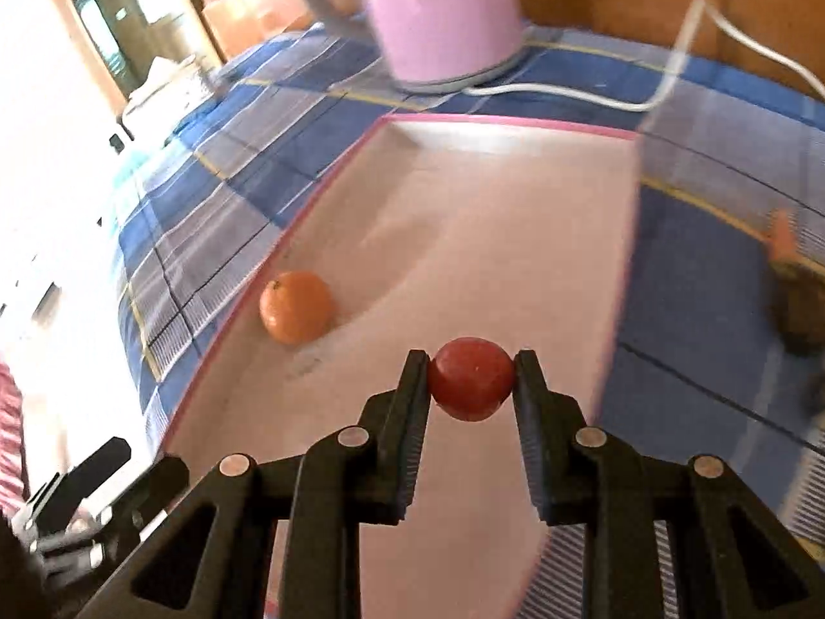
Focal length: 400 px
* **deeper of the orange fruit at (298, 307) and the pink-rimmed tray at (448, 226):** the pink-rimmed tray
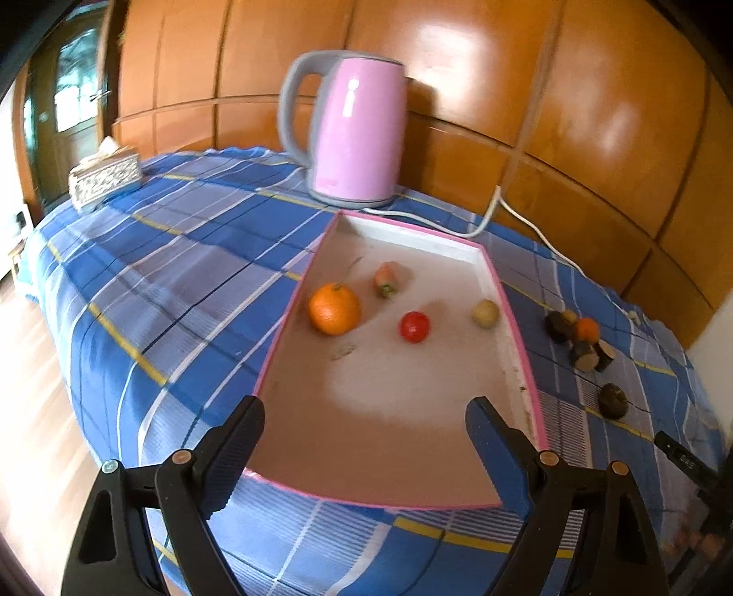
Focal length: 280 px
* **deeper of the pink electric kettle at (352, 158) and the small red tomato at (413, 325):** the pink electric kettle
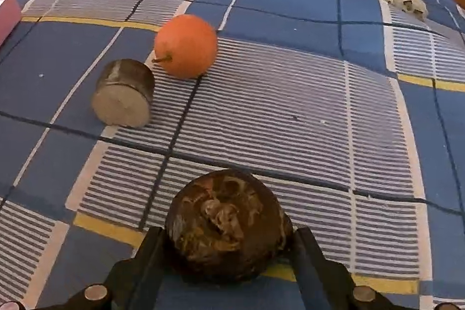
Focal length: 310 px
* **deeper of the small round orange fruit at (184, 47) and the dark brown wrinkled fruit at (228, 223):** the small round orange fruit
